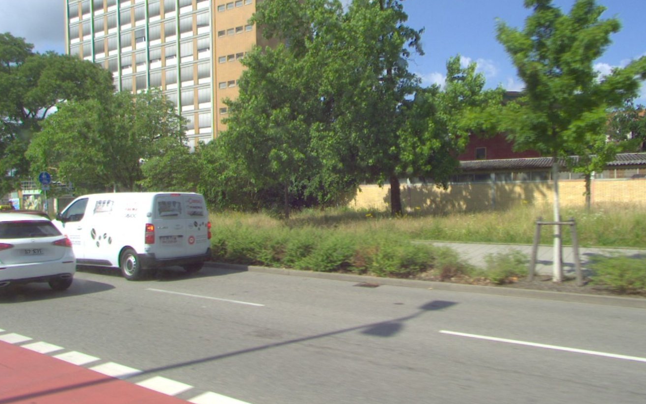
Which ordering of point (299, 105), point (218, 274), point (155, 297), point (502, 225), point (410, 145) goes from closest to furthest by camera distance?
point (155, 297) < point (218, 274) < point (502, 225) < point (410, 145) < point (299, 105)

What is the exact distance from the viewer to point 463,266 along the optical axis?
32.2ft

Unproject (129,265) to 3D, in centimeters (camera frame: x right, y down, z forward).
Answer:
(-412, 131, 1028)

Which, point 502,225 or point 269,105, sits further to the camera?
point 269,105

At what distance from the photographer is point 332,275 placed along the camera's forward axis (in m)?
10.5

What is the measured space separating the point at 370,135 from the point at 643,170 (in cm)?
1573

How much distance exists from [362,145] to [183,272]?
10921 mm

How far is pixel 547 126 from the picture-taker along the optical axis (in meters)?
8.59

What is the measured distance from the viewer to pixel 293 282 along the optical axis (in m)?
10.0

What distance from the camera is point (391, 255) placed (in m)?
10.1

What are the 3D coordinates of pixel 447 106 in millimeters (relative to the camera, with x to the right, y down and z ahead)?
(5136, -3786, 19906)

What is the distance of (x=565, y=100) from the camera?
26.6ft

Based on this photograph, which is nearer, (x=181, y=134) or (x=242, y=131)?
(x=242, y=131)

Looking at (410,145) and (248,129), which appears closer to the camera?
(248,129)

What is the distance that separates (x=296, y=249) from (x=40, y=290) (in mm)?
5261

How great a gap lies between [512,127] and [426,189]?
22039 millimetres

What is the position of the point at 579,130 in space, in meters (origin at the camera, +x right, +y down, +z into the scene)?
(4.27, -1.14, 8.01)

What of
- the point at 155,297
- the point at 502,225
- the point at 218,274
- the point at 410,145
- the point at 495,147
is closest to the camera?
the point at 155,297

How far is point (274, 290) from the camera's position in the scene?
906 centimetres

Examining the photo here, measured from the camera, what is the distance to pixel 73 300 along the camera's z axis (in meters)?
8.03

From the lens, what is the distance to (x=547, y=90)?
825 cm

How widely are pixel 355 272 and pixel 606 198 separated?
21.4 m

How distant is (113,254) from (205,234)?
204cm
